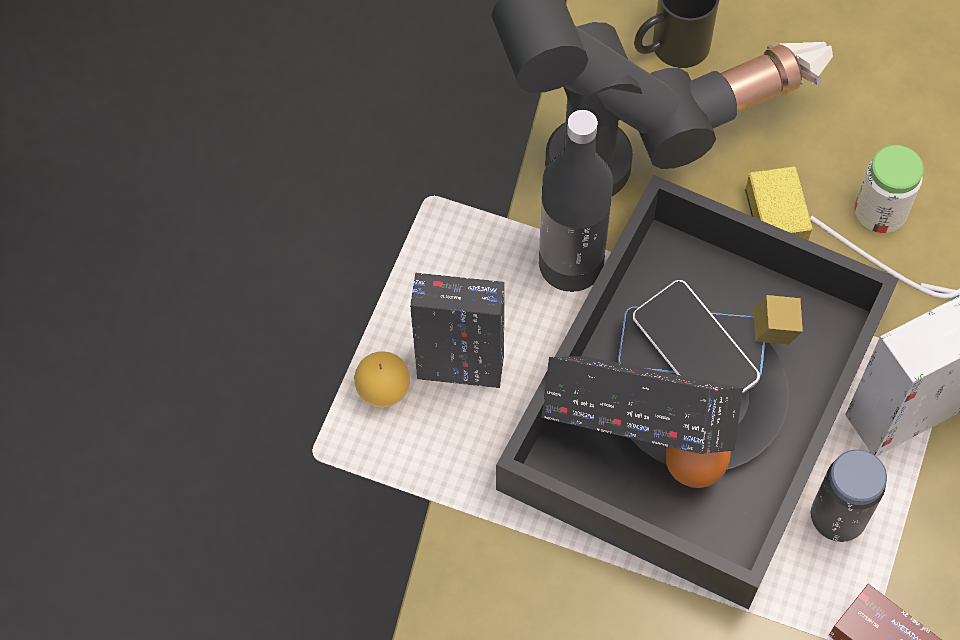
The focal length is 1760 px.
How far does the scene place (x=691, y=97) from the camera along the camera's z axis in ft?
6.509

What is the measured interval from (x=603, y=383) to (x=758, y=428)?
20.9 cm

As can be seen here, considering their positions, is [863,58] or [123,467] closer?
[863,58]

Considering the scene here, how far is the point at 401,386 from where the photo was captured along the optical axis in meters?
1.940

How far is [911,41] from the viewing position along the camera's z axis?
2.193 meters

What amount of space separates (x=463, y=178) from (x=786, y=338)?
1184mm

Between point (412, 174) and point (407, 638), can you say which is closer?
point (407, 638)

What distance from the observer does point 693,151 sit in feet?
6.574

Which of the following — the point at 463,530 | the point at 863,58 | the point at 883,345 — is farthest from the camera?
the point at 863,58

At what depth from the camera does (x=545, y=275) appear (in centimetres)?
203.7

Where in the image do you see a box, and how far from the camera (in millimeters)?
(642, 404), 1820 millimeters

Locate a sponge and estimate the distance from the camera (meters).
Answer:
[779,200], 2.047 meters

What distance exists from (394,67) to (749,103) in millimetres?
1225

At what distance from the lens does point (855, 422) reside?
194.9cm

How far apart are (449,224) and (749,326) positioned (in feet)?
1.238

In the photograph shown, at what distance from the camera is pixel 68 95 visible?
122.47 inches

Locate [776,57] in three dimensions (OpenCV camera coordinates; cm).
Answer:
(33.9, -30.0, 201.3)

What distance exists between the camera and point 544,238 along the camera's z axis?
196.8cm

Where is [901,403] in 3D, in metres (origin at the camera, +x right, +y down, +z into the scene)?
(0.434, 0.086, 1.812)
